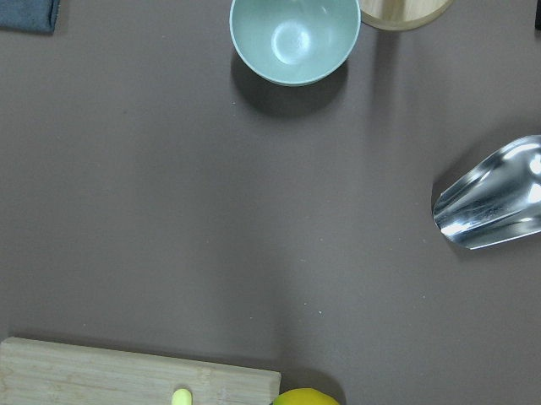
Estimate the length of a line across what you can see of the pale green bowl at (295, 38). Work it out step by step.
Physical size ≈ 12.6 cm
Edge pixels: (232, 43), (355, 43)
Apparent size = 355 - 232 = 123 px
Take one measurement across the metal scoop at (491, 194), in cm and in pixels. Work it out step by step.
Physical size ≈ 8.9 cm
Edge pixels: (482, 160), (504, 241)
Apparent size = √((504 - 482)² + (241 - 160)²) = 84 px
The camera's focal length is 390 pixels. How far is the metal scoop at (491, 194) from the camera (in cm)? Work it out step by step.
Depth = focal length · physical size / apparent size = 390 · 8.9 / 84 = 41.3 cm
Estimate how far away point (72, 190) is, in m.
0.468
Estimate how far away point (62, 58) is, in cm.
47.3
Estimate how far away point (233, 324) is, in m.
0.452
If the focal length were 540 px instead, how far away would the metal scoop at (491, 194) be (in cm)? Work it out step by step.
Depth = focal length · physical size / apparent size = 540 · 8.9 / 84 = 57.2 cm
